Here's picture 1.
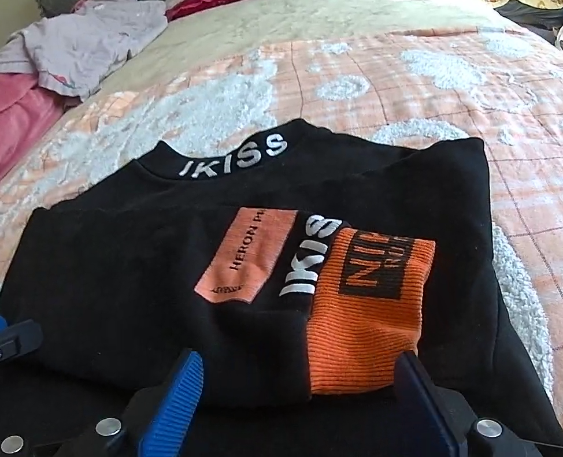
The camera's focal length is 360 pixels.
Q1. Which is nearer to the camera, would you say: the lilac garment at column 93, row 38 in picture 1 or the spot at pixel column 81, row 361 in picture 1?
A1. spot at pixel column 81, row 361 in picture 1

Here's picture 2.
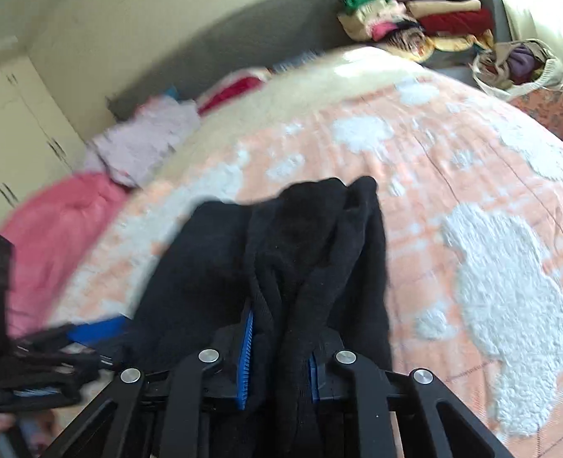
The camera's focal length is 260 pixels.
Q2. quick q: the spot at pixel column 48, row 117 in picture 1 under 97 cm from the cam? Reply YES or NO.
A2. YES.

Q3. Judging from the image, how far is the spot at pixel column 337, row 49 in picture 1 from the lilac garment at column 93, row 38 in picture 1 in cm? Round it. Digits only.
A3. 78

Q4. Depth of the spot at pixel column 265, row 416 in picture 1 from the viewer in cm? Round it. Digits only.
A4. 14

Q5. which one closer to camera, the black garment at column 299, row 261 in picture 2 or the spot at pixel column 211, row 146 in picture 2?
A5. black garment at column 299, row 261 in picture 2

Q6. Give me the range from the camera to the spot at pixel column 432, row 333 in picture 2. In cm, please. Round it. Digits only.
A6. 13

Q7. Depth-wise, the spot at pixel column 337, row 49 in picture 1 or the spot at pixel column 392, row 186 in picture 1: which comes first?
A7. spot at pixel column 392, row 186 in picture 1

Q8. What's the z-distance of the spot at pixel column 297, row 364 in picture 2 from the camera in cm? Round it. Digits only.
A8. 9

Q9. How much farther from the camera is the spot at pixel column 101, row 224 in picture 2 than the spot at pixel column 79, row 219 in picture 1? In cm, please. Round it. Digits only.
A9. 43

